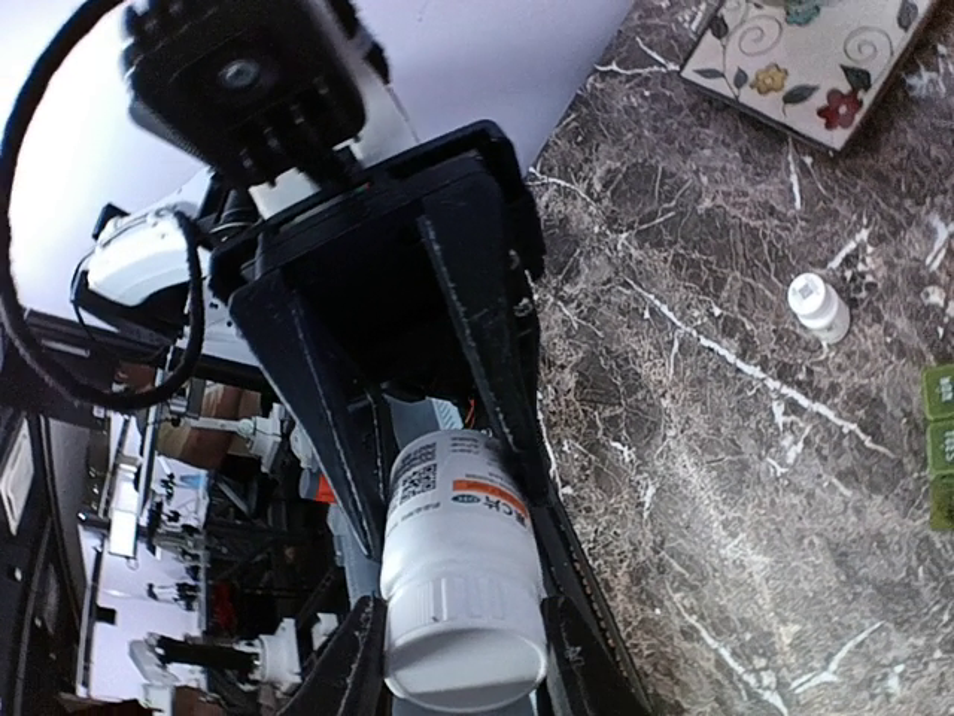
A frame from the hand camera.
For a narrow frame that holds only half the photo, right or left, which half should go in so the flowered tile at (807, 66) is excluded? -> left
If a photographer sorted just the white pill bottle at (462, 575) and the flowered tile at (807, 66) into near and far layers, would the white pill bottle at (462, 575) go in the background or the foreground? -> the foreground
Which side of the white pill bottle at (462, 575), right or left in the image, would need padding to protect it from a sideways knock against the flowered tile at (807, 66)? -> right
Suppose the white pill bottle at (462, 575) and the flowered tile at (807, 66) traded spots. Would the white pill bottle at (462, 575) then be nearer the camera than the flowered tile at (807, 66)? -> no
